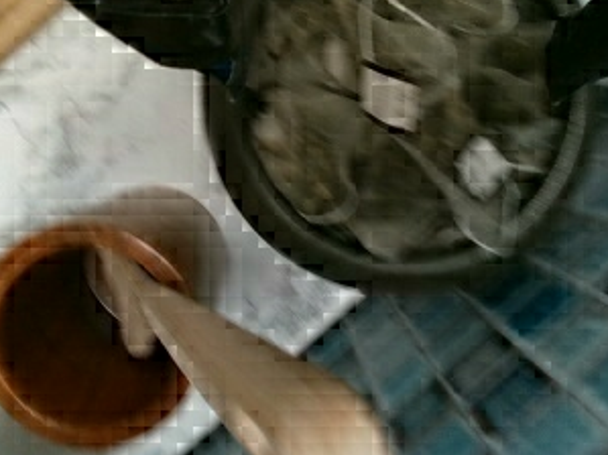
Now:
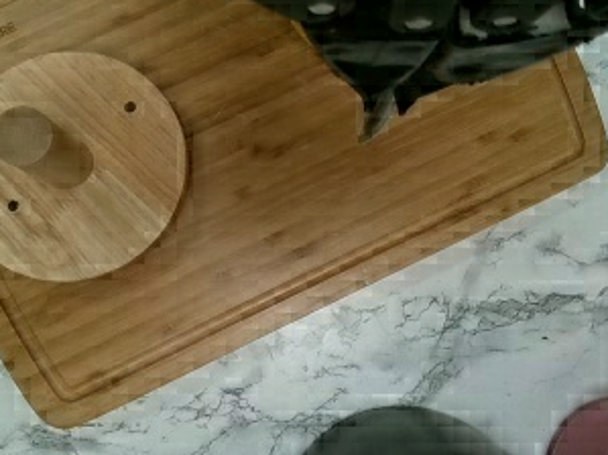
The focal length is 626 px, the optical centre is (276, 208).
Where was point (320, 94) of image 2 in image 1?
out of view
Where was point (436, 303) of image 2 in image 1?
out of view
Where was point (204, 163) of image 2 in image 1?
out of view
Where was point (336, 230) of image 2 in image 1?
out of view
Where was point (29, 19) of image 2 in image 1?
out of view
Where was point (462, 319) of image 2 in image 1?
out of view
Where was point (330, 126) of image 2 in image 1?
out of view
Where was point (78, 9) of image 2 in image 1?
out of view
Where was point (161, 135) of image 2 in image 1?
out of view
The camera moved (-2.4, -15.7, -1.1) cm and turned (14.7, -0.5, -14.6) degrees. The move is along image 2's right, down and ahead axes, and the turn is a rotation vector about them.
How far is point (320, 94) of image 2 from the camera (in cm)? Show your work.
Same point in image 1: out of view, so can't triangulate
Depth by eye ≈ 41.3 cm
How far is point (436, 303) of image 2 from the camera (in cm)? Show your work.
Same point in image 1: out of view, so can't triangulate
Depth by eye ≈ 40.8 cm
